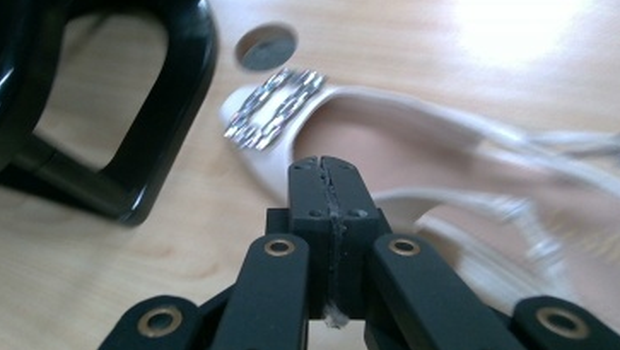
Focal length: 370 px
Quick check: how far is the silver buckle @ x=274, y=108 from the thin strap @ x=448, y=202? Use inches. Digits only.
4.1
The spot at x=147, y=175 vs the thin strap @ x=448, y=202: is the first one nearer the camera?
no
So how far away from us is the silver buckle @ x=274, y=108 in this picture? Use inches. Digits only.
8.1
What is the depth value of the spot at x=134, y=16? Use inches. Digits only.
13.1
